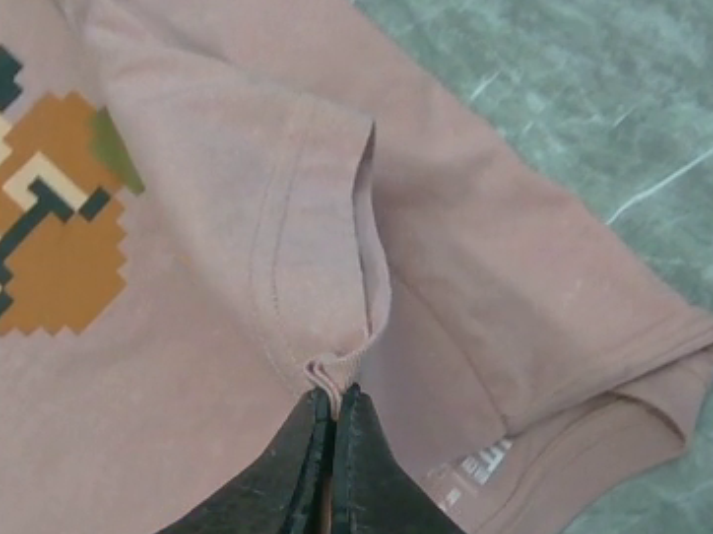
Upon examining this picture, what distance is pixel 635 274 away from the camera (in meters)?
0.30

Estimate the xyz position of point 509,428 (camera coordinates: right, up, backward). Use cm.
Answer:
(5.8, -6.2, -29.3)

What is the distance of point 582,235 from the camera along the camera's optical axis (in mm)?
306

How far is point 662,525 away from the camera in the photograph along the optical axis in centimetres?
29.5

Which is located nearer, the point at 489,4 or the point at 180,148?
the point at 180,148

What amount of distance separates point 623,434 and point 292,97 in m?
0.18

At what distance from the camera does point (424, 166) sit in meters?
0.31

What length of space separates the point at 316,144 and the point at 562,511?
0.17m

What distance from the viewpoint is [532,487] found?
289 millimetres

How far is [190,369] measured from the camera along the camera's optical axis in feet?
0.97

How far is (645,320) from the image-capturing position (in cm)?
29.7

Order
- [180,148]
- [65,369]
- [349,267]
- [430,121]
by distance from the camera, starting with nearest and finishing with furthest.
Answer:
[349,267] < [180,148] < [65,369] < [430,121]

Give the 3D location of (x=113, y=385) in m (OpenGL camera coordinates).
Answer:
(-0.092, -0.045, -0.293)

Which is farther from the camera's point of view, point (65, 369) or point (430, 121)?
point (430, 121)

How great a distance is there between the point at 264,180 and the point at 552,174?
144 mm

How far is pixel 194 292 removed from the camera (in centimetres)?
30.0

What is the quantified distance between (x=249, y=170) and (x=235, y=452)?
0.12 metres

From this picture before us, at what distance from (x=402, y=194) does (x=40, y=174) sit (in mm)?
142

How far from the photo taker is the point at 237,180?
22.0cm

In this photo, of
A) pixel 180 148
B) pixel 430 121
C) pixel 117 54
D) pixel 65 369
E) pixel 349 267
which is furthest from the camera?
pixel 430 121

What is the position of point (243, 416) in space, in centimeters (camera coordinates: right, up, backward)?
(-4.3, -5.7, -29.3)

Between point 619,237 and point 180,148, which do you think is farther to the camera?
point 619,237

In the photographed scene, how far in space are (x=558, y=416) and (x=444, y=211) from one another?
3.58 inches
